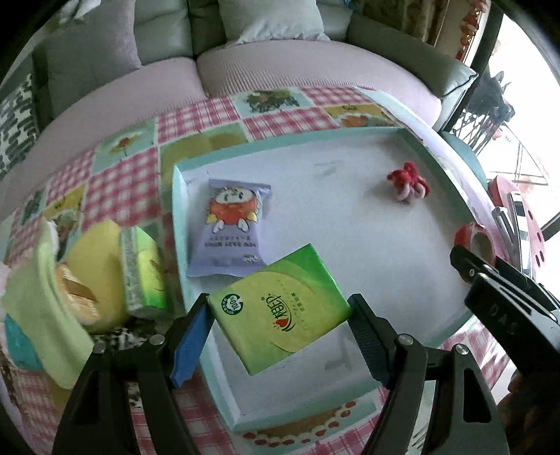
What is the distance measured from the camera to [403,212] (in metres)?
0.201

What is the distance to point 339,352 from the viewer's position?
0.481 feet

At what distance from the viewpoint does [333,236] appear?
18.7 centimetres

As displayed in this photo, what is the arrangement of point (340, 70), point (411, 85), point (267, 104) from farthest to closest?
point (411, 85)
point (340, 70)
point (267, 104)

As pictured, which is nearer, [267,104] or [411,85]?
[267,104]

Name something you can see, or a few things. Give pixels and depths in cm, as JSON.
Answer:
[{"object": "purple snack packet", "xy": [231, 228], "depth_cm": 16.9}, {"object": "green plastic-wrapped tissue pack", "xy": [280, 308], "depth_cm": 10.1}, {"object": "white teal-rimmed tray", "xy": [350, 224], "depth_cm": 19.3}]

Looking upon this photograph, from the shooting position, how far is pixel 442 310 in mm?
158

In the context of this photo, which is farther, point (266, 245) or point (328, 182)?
point (328, 182)

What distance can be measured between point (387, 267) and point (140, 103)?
0.527m

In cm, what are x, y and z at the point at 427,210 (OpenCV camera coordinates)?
(17.0, -3.5, 20.3)

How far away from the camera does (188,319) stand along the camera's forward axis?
8.9 cm

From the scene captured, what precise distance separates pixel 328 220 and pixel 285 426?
0.183m

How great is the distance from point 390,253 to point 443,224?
0.094 meters

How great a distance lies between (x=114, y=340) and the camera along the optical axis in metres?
0.115

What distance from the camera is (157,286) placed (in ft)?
0.449

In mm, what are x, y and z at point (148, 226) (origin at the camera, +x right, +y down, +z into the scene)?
(-132, -15, 189)

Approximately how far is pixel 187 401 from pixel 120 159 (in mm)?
309

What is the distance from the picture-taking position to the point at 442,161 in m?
0.248
